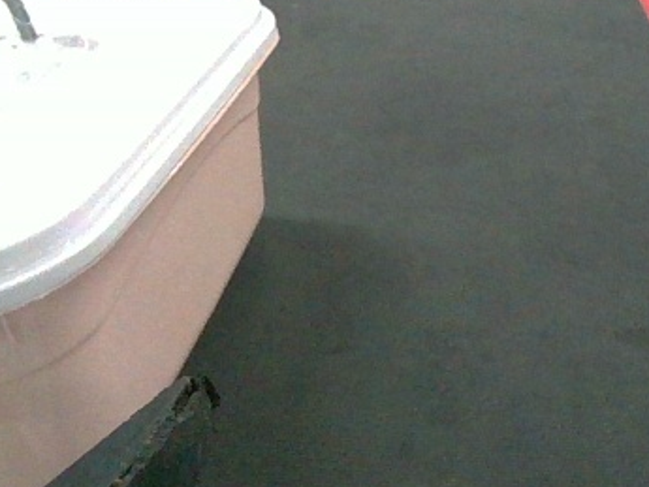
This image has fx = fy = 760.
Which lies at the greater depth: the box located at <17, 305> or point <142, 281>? Point <142, 281>, it's more distant.
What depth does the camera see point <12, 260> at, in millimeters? 262 mm.
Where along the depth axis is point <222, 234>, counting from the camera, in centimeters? It's 47.0 cm away.
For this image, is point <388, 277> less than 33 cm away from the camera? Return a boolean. False
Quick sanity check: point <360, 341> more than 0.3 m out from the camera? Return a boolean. True
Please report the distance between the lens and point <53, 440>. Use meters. Depth: 0.321 m.
